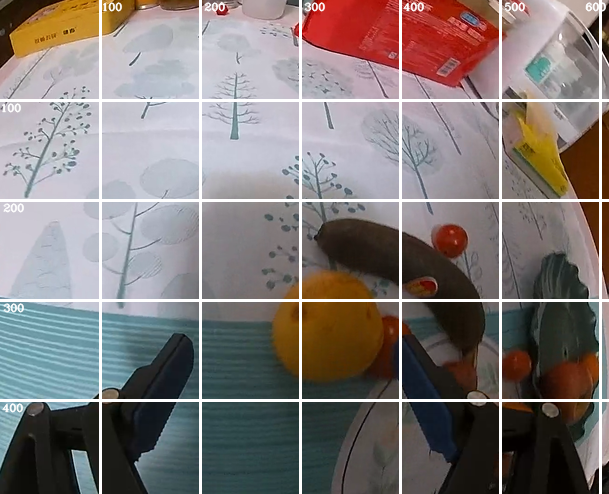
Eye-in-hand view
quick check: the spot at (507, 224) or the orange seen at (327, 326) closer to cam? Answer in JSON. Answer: {"estimate": "orange seen at (327, 326)"}
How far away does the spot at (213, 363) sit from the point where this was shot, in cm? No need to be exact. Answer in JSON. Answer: {"estimate_cm": 14}
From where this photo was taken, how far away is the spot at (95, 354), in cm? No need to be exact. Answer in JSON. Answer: {"estimate_cm": 12}
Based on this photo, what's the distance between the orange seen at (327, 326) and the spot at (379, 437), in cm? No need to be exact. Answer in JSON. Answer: {"estimate_cm": 10}
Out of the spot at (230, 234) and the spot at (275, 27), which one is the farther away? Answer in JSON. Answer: {"estimate": "spot at (275, 27)"}
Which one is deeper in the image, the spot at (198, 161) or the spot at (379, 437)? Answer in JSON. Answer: {"estimate": "spot at (198, 161)"}
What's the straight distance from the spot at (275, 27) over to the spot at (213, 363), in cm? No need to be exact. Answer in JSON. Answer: {"estimate_cm": 40}
